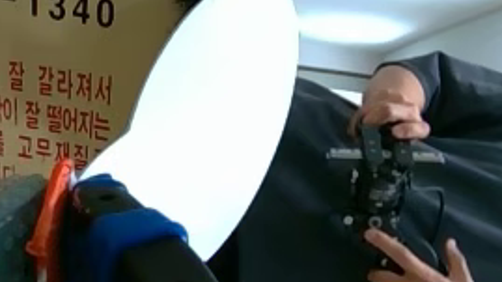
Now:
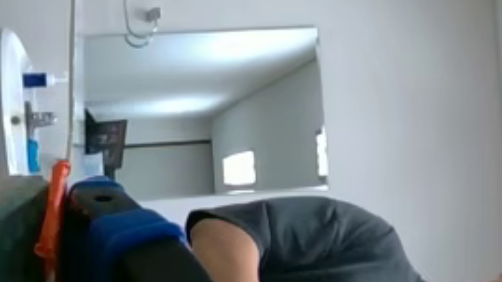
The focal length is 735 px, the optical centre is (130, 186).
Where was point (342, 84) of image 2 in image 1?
out of view
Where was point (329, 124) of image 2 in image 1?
out of view
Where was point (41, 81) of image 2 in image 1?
out of view
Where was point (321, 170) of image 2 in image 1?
out of view
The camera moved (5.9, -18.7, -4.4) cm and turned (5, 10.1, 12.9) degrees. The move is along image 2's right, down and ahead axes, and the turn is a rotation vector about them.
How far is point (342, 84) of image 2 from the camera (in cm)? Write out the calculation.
Same point in image 1: out of view, so can't triangulate
Estimated depth ≈ 278.2 cm
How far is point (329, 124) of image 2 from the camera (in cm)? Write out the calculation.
Same point in image 1: out of view, so can't triangulate
Estimated depth ≈ 278.3 cm
